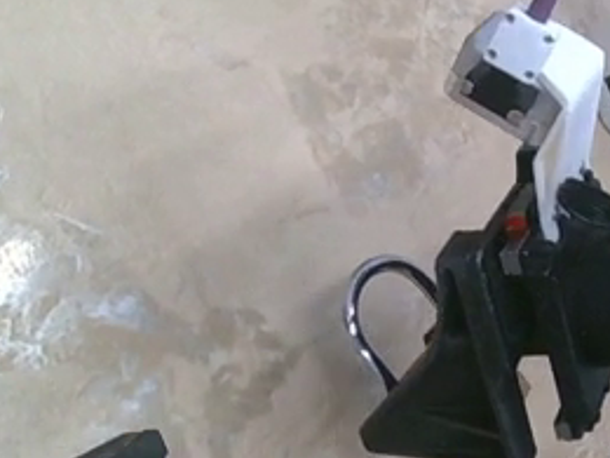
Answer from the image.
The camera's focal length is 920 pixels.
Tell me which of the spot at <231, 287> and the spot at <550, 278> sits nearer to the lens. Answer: spot at <550, 278>
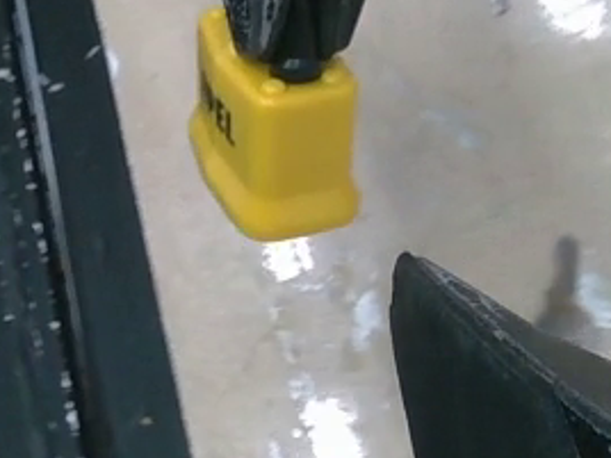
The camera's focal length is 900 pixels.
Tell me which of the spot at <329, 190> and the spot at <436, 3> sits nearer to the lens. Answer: spot at <329, 190>
